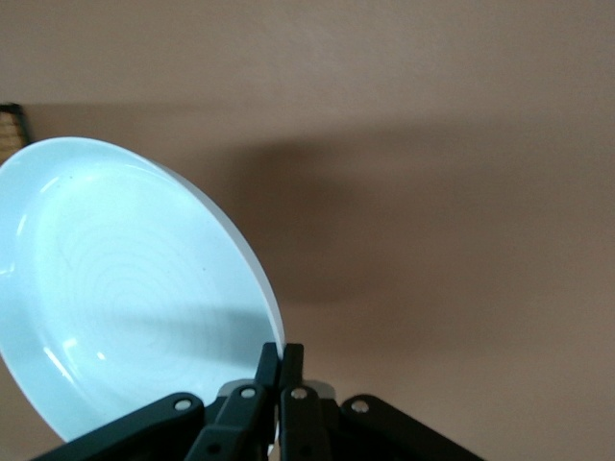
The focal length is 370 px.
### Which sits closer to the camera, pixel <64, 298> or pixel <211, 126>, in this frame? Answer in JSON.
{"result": "pixel <64, 298>"}

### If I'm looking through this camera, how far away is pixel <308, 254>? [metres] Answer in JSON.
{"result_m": 0.456}

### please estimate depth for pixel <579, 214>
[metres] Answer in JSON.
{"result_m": 0.411}

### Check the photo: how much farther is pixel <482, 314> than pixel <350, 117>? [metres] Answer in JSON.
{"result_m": 0.069}

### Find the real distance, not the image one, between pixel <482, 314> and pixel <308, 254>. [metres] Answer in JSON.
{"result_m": 0.232}

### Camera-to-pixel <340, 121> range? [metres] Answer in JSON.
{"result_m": 0.399}

